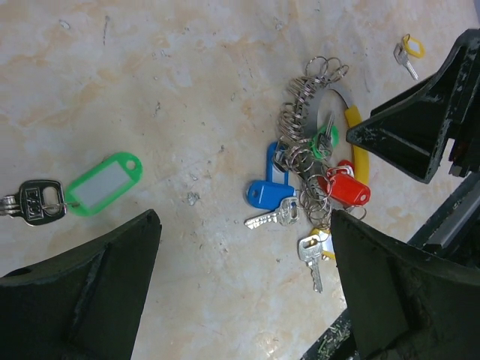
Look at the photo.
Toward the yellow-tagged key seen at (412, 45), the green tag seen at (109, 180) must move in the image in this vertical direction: up.
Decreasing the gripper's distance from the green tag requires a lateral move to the left.
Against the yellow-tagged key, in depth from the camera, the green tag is closer.
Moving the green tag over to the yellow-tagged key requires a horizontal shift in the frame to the right.
